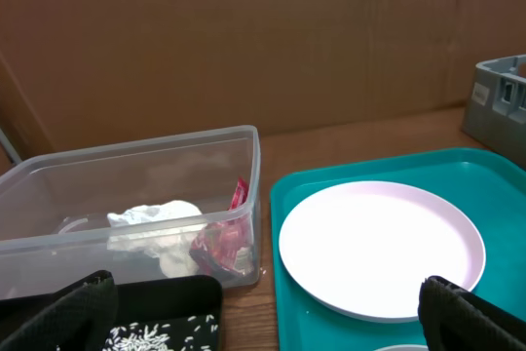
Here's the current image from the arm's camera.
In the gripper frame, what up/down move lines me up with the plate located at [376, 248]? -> Move 13.1 cm down.
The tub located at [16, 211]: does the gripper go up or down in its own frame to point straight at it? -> Go down.
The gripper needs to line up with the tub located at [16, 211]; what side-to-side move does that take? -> Just about 31.0 cm to the left.
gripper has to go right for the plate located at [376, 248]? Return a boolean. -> true
